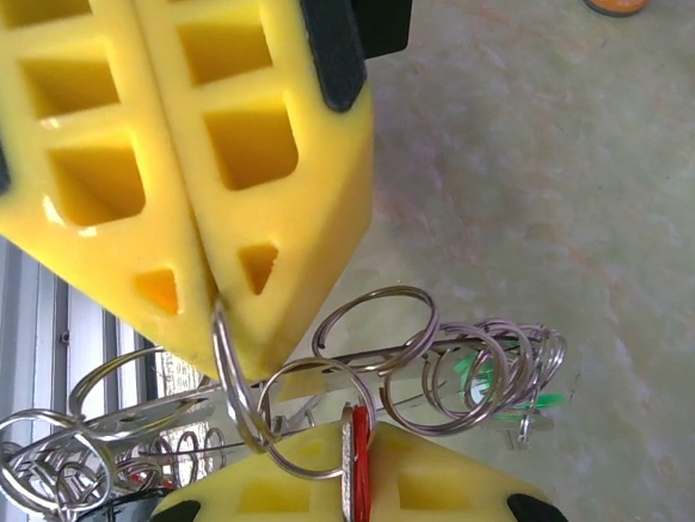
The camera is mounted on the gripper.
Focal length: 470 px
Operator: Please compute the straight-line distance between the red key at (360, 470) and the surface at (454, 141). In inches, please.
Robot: 11.4 in
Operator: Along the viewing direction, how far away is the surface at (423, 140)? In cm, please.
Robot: 32.6 cm
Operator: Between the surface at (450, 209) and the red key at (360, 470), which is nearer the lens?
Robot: the red key at (360, 470)
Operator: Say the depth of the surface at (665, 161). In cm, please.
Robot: 31.4 cm
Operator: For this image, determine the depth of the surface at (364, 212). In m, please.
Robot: 0.069 m
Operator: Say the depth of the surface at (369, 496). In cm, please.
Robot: 6.4 cm
